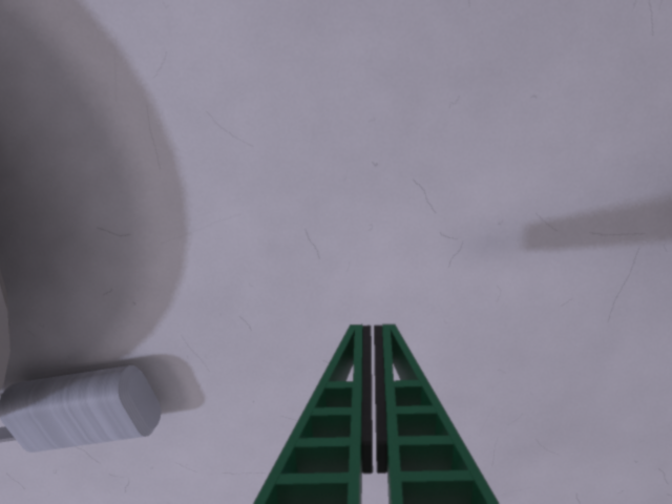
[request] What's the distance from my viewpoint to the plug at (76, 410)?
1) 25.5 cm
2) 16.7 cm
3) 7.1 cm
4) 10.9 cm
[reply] 2
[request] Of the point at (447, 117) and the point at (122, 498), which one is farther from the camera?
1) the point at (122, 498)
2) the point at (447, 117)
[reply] 1
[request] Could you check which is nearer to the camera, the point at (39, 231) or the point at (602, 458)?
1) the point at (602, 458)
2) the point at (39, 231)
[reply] 2
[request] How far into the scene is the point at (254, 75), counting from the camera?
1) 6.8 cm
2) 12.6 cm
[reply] 2
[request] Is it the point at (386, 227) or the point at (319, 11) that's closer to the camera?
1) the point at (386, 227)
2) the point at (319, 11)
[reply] 2
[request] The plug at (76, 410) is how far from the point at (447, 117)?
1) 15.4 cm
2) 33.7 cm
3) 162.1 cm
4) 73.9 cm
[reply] 1
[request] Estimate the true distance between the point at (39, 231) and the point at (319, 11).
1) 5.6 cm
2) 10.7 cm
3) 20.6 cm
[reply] 2
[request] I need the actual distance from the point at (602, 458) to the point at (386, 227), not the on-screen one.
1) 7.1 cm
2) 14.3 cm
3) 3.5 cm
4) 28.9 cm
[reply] 2
